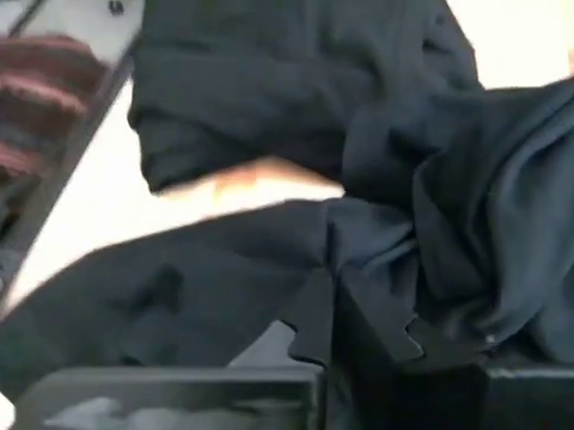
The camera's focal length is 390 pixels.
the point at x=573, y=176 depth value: 117 millimetres
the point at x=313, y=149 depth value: 252 millimetres
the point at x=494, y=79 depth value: 293 millimetres
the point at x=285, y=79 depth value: 254 millimetres
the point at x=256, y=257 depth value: 196 millimetres
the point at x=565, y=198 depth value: 116 millimetres
